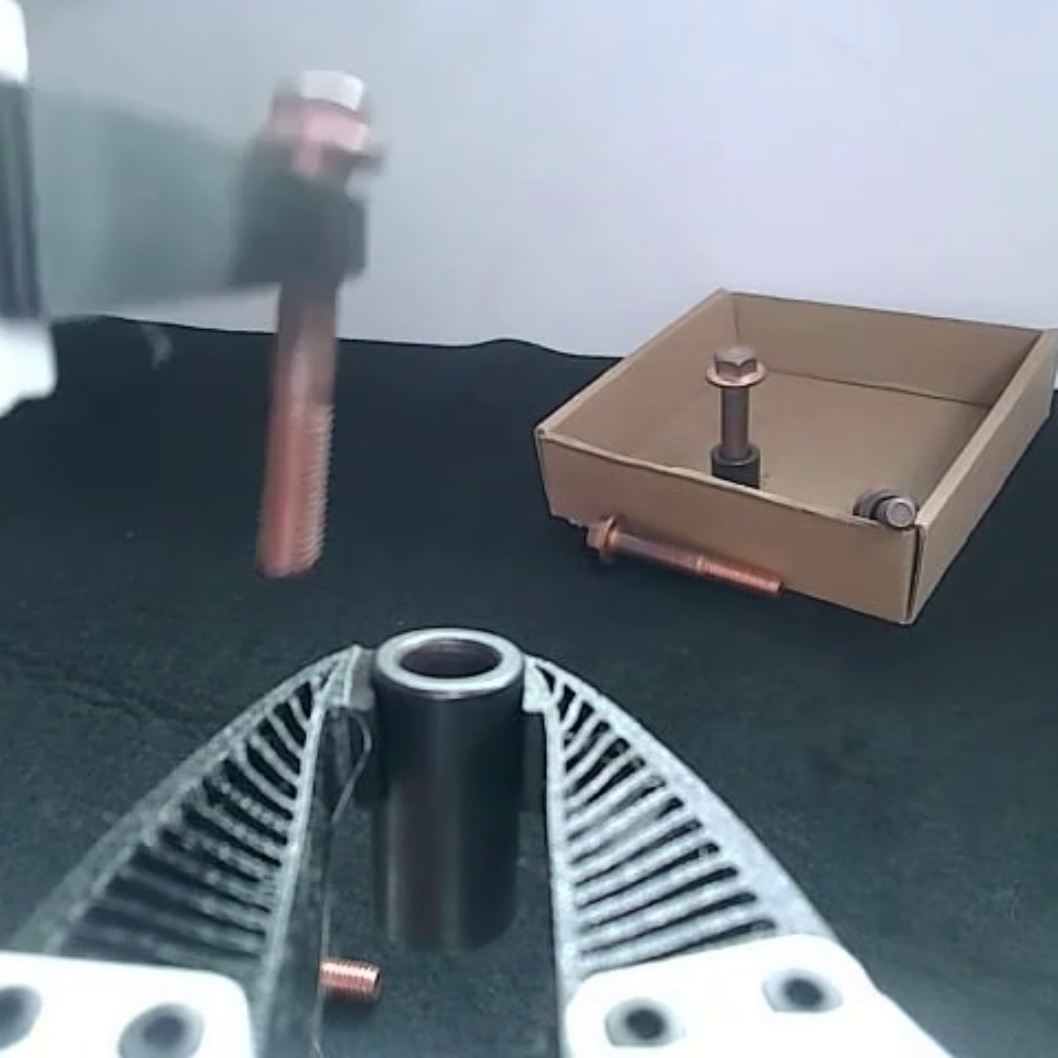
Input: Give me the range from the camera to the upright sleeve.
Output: 0.126 m
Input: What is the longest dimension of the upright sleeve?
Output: 0.043 m
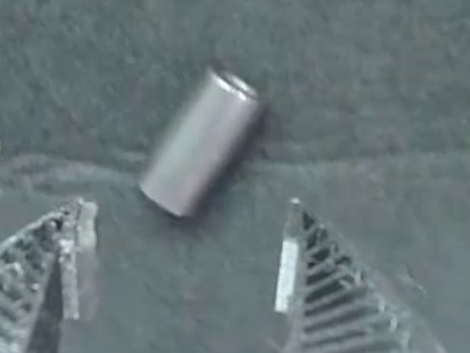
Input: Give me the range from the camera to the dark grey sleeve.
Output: 0.176 m
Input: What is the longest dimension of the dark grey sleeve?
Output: 0.037 m
